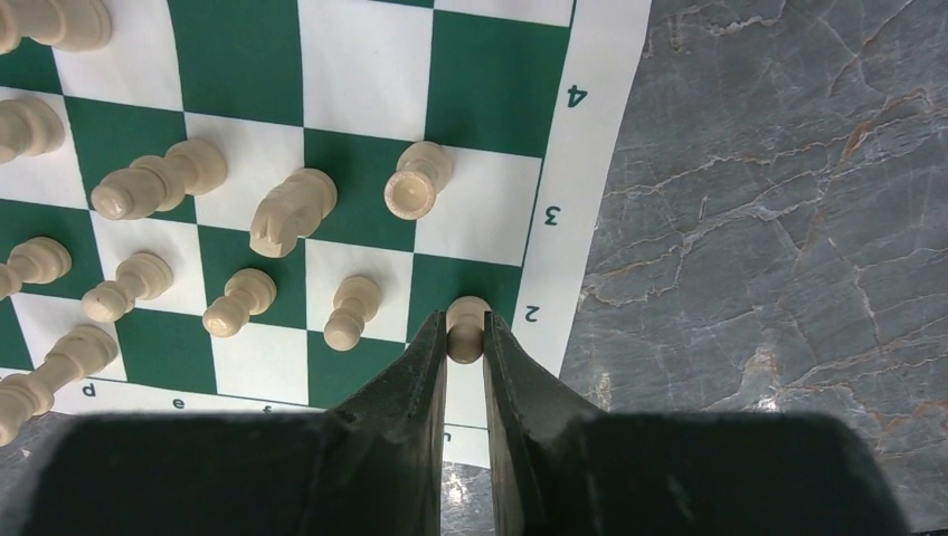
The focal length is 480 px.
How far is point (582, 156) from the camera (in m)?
0.147
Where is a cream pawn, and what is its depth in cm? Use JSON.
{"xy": [467, 314], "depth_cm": 15.1}
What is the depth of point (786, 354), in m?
0.176
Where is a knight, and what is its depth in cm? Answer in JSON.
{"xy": [291, 211], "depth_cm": 12.6}
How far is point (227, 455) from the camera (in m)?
0.032
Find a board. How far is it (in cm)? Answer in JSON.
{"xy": [493, 78], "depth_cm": 13.8}
